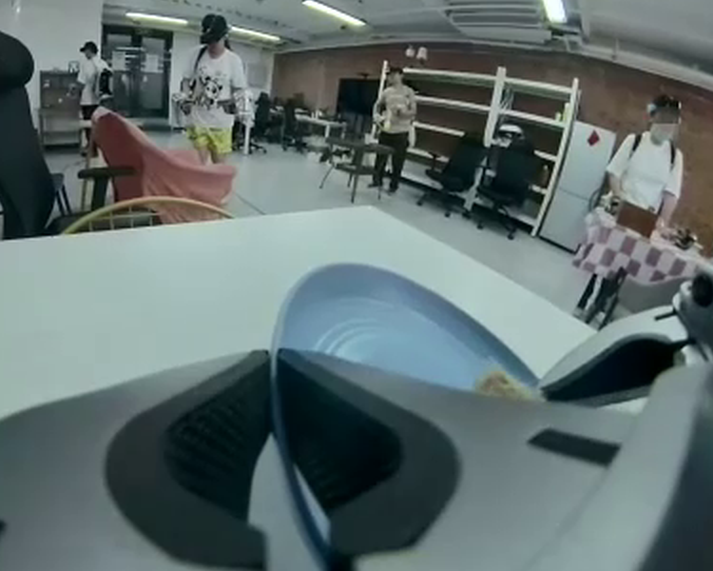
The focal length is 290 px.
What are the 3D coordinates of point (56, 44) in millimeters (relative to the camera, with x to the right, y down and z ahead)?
(-4103, -3246, 1626)

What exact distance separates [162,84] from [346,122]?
149.51 inches

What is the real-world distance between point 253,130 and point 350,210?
5.292 m

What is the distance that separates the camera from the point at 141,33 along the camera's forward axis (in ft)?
9.346

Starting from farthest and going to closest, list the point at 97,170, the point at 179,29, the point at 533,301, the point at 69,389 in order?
the point at 179,29 → the point at 97,170 → the point at 533,301 → the point at 69,389

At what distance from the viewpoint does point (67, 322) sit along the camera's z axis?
176mm

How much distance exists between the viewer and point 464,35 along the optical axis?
3611mm

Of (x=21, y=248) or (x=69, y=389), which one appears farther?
(x=21, y=248)

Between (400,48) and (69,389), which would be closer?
(69,389)

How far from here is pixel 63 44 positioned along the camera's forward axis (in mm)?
1715

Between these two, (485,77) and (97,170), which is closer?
(97,170)

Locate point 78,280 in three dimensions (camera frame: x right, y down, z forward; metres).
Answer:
(-0.279, 0.012, 0.211)

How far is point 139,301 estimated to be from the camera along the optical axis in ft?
0.751

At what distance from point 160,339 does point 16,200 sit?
2.395 ft

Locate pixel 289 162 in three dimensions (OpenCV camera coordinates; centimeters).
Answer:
(-104.1, -200.5, 432.9)

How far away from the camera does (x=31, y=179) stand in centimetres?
46.2

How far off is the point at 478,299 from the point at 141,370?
0.399 metres

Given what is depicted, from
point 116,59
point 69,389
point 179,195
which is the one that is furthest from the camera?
point 116,59

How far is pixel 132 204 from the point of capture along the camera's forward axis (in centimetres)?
42.3

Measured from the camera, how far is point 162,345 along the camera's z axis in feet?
0.681

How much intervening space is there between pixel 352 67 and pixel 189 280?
19.576 ft

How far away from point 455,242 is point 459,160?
148.8 centimetres

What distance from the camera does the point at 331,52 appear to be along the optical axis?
15.169 feet
